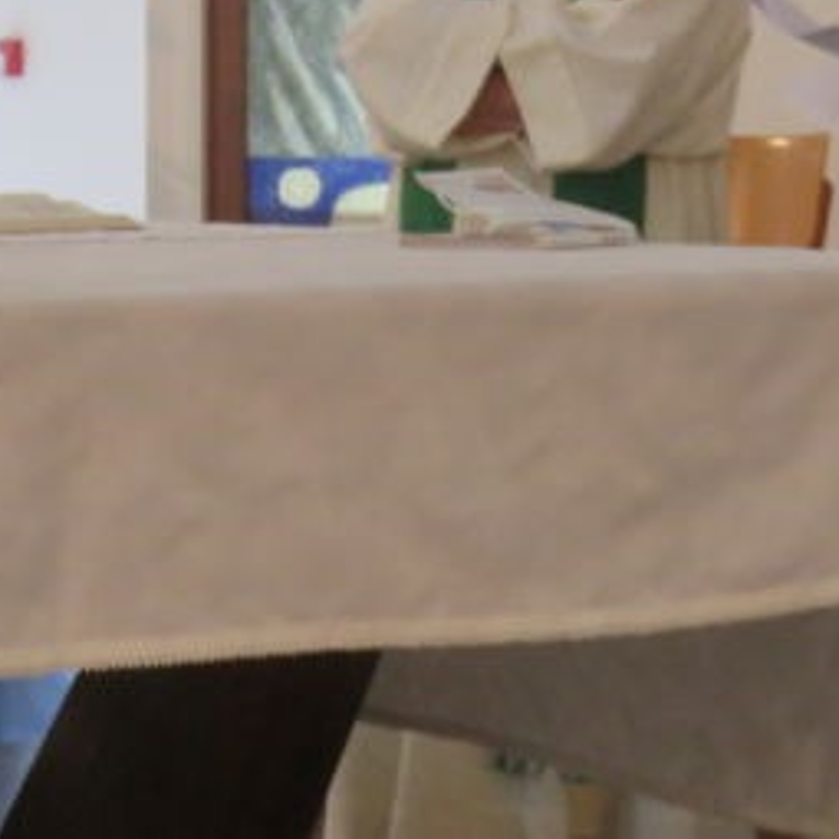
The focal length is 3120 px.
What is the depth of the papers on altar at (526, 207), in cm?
285.7
